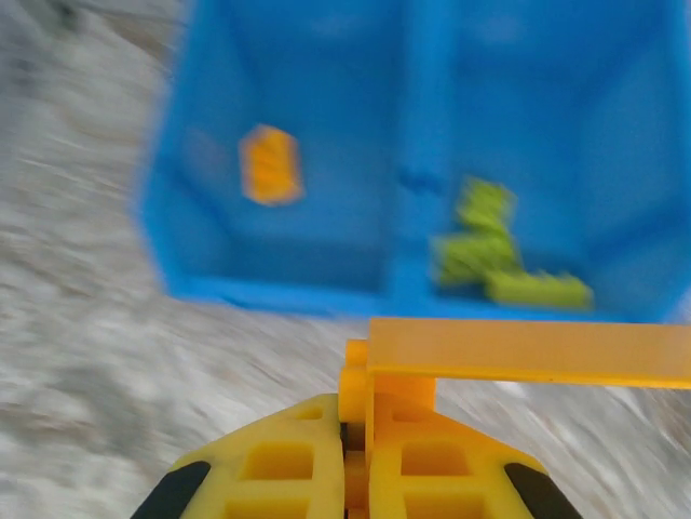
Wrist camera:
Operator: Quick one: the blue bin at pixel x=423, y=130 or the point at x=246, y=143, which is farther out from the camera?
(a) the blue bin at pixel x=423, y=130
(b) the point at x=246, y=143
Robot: (b) the point at x=246, y=143
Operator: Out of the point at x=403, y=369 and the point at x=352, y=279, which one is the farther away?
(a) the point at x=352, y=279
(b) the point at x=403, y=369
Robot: (a) the point at x=352, y=279
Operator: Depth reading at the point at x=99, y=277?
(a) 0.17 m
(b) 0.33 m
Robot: (b) 0.33 m
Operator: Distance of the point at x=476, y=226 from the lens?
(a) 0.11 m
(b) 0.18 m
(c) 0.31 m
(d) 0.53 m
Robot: (c) 0.31 m
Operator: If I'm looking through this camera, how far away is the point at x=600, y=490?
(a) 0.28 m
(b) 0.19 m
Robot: (a) 0.28 m
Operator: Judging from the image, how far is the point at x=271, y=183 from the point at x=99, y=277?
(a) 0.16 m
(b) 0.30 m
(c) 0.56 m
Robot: (a) 0.16 m
